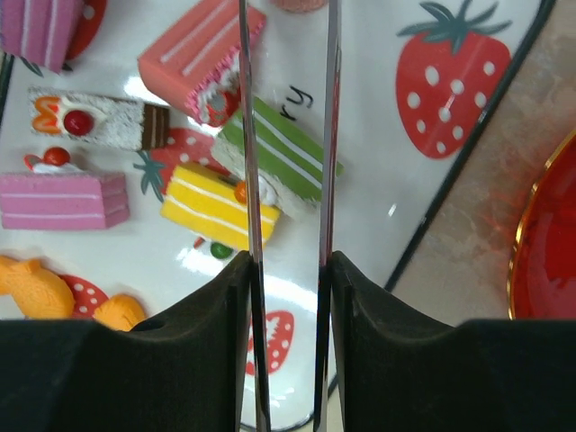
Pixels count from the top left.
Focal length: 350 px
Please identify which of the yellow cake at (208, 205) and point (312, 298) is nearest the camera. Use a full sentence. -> Between the yellow cake at (208, 205) and point (312, 298), the lens is nearest to the yellow cake at (208, 205).
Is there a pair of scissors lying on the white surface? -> No, there are no scissors on the white surface.
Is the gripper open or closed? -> Partly open
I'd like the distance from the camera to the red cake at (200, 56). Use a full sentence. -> The range from the camera to the red cake at (200, 56) is 6.9 in.
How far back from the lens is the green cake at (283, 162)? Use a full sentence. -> The photo places the green cake at (283, 162) at a depth of 7.3 in.
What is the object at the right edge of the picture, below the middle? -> A red, round-edged object
